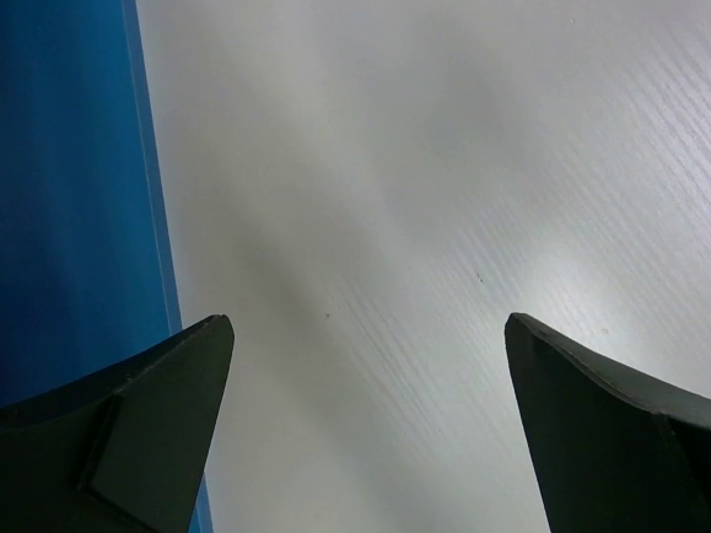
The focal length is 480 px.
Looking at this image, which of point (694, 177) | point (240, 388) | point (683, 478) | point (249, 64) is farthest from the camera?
point (240, 388)

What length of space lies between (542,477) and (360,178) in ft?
0.57

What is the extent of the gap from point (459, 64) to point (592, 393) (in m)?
0.19

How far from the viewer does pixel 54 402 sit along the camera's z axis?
0.08 m

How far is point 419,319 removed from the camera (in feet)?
0.85

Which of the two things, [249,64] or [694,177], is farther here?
[249,64]

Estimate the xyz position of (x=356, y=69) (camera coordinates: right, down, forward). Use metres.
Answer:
(0.001, -0.102, 0.247)

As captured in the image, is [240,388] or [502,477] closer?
[502,477]

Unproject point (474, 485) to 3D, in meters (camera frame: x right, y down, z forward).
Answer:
(0.067, 0.124, 0.268)

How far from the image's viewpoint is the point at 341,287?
26.8 cm

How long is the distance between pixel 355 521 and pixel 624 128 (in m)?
0.26

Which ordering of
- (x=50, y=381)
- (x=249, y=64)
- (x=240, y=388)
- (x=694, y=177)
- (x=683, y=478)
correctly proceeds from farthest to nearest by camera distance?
(x=50, y=381) → (x=240, y=388) → (x=249, y=64) → (x=694, y=177) → (x=683, y=478)

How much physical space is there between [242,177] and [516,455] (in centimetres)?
21.6

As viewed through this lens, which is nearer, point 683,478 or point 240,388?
point 683,478

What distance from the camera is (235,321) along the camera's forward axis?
0.944 feet

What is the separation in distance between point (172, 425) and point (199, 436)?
0.02 m

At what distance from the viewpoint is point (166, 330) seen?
289mm

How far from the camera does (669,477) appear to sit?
2.63 inches

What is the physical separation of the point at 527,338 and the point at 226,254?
19.8 centimetres

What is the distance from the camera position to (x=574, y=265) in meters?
0.24

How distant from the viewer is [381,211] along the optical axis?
0.26 meters

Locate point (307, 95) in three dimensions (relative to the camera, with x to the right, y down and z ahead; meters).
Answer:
(-0.025, -0.091, 0.255)

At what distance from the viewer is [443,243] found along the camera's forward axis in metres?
0.25
